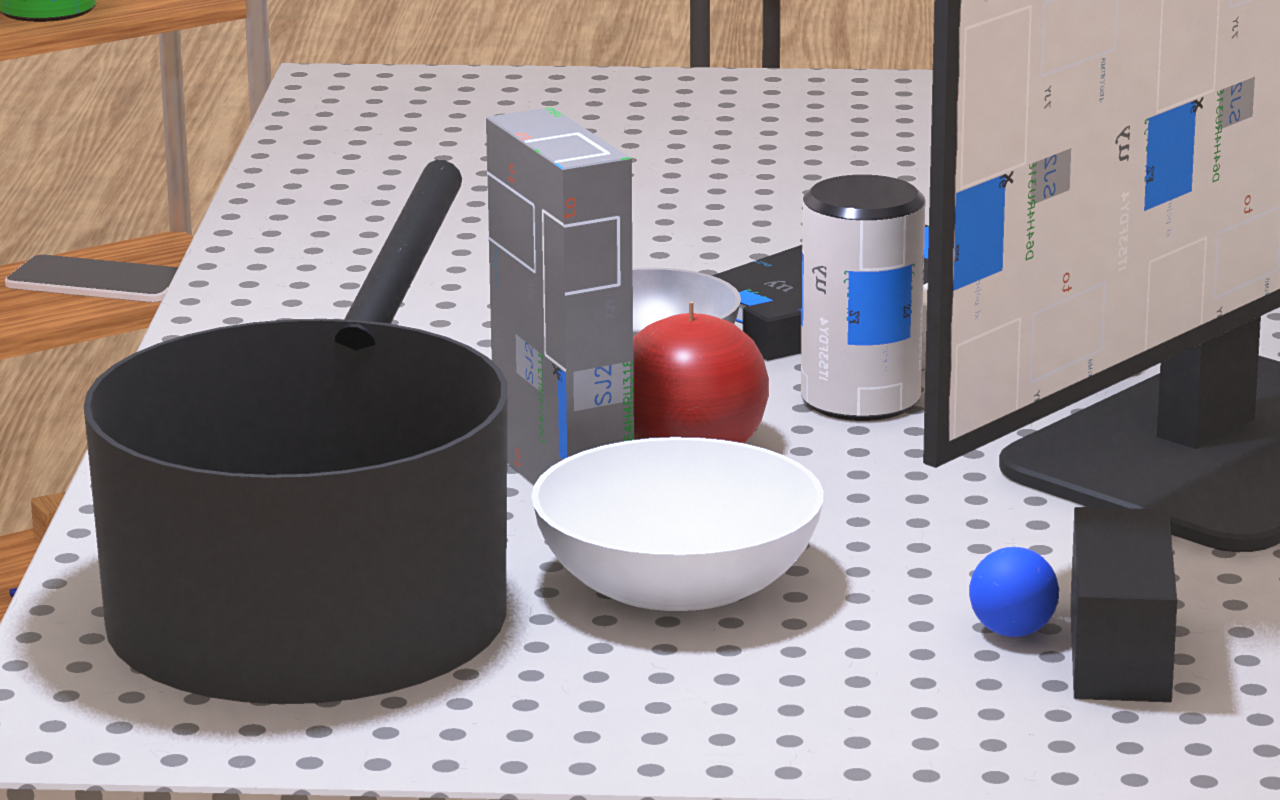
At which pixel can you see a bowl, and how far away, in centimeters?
(677,516), 185.9 centimeters

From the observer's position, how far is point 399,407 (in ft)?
6.040

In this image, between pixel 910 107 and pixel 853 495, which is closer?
pixel 853 495

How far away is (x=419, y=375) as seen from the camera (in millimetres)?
1829

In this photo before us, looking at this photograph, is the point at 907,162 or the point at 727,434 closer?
the point at 727,434

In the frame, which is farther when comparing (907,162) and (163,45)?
(163,45)

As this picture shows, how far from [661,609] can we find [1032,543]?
208 millimetres

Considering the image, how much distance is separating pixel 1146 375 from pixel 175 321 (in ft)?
1.850

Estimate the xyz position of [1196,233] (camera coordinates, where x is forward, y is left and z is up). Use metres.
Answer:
(1.874, -0.283, 0.085)

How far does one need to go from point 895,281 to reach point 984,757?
40.2 cm

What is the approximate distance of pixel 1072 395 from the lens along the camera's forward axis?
1828 millimetres

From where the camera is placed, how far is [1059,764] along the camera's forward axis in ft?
5.380

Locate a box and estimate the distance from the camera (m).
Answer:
(1123, 605), 1.678 m

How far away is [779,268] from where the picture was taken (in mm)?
2198

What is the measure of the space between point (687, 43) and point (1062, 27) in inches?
164.27

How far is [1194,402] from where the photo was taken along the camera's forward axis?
1.938m

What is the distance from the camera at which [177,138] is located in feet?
11.170

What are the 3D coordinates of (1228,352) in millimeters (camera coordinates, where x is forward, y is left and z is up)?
(1946, -310, 25)

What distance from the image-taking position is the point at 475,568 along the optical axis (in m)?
1.726
